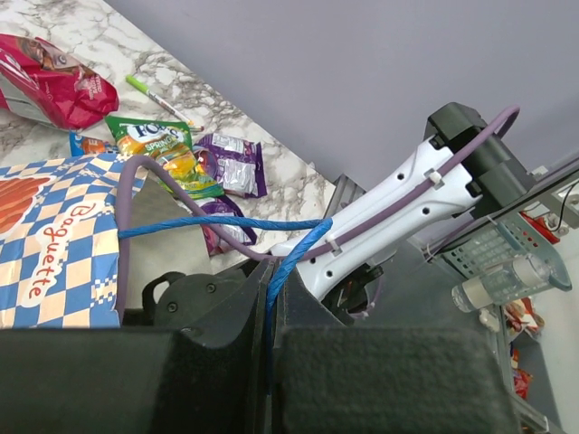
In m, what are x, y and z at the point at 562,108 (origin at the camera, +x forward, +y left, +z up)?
(0.632, -0.486, 0.203)

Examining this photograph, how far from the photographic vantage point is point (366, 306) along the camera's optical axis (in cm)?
67.4

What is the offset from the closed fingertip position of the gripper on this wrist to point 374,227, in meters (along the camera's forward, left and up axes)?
(0.145, -0.075, 0.014)

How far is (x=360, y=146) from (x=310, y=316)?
755 mm

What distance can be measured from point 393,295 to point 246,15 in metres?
0.640

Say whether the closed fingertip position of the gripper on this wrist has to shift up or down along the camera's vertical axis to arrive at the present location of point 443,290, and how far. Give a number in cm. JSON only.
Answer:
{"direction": "down", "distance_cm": 14.8}

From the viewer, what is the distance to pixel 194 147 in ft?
2.000

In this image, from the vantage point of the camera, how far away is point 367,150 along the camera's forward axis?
2.627 feet

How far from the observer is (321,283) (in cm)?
30.2

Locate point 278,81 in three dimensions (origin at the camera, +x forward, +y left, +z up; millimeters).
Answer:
(764, 32, 302)

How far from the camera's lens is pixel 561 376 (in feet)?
7.015

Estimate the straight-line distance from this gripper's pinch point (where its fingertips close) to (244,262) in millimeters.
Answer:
173

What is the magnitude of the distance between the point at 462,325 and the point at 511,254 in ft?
0.675

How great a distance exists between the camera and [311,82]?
744 mm

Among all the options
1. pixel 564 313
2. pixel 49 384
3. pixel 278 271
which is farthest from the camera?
pixel 564 313

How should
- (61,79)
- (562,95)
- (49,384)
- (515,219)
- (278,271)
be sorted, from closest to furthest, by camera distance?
(49,384), (278,271), (61,79), (562,95), (515,219)

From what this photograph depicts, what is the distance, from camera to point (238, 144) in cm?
65.8

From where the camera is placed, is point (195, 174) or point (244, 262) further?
point (195, 174)

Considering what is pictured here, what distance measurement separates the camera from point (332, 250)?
30.2 centimetres

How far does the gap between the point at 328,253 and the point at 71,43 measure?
0.628m

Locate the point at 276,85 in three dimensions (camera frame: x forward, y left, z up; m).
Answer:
(0.770, 0.036, 0.297)

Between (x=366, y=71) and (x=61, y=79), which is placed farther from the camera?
(x=366, y=71)

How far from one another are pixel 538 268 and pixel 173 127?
780 millimetres

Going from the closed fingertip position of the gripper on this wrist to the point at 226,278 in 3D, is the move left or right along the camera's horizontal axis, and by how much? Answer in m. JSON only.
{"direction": "left", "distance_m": 0.037}

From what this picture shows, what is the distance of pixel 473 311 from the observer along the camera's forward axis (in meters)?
0.873

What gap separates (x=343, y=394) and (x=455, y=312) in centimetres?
90.6

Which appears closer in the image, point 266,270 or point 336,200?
point 266,270
